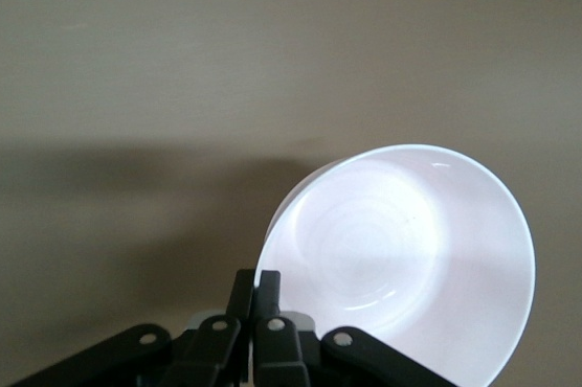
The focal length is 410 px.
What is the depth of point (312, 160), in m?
0.275
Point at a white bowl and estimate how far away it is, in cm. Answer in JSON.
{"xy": [401, 243], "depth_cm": 20.0}
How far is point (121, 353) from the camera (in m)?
0.102
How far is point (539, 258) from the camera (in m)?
0.337
